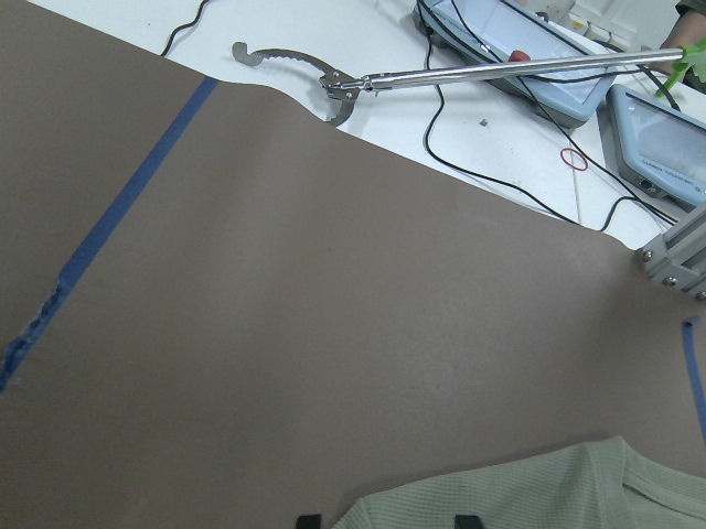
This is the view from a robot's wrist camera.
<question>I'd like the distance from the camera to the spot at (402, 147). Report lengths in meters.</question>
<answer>Approximately 0.587 meters</answer>
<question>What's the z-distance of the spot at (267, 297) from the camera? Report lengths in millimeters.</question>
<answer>Approximately 288 millimeters</answer>
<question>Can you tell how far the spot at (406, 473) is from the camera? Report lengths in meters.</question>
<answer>Approximately 0.256 meters</answer>
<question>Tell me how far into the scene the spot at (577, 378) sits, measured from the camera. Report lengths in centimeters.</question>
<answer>Approximately 32.8 centimeters</answer>
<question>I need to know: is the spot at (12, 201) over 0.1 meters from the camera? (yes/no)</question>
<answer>Yes</answer>
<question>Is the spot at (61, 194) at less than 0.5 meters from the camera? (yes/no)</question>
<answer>Yes</answer>
